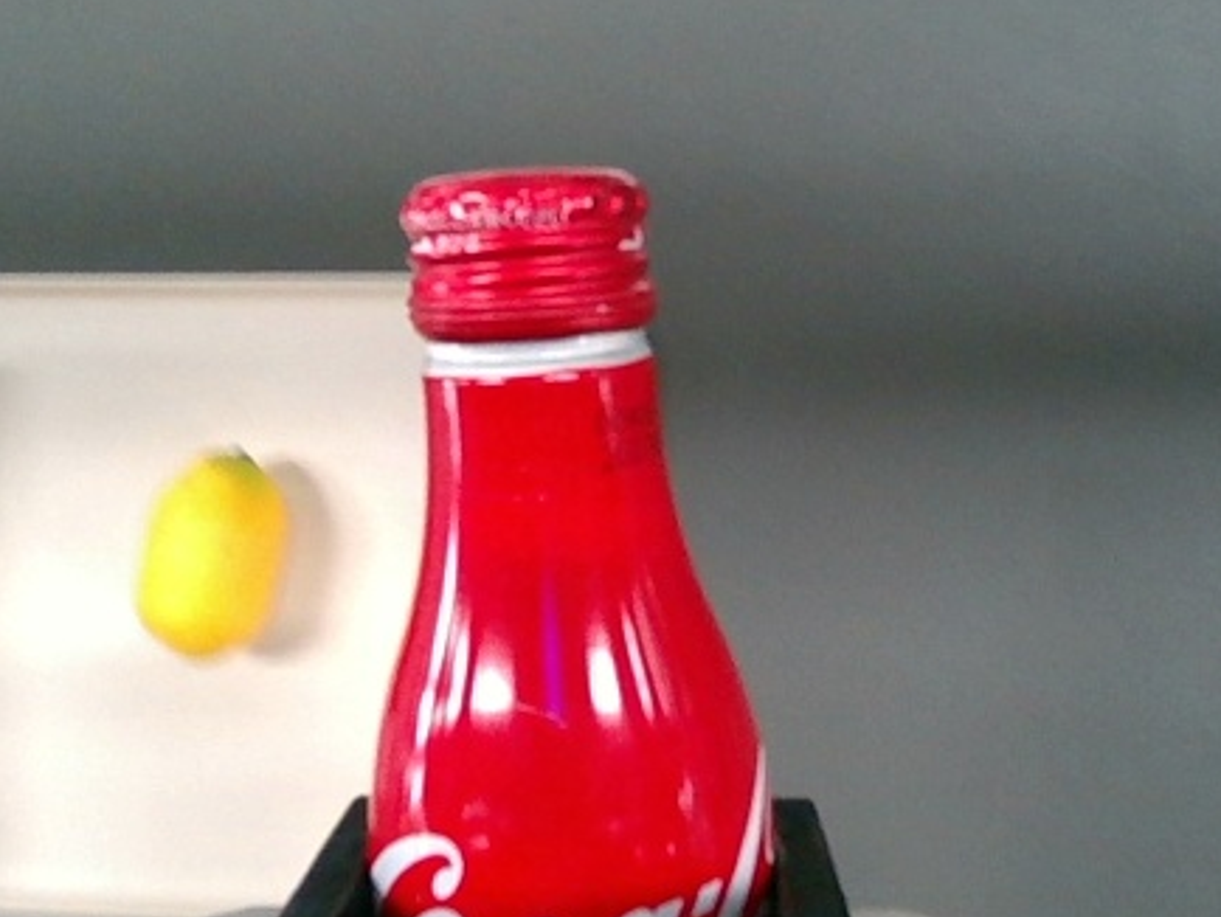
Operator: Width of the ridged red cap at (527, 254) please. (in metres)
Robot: 0.02 m
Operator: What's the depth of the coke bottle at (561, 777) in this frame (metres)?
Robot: 0.11 m
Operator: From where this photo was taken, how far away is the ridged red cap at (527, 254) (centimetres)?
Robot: 11 cm
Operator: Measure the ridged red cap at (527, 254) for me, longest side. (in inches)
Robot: 1 in
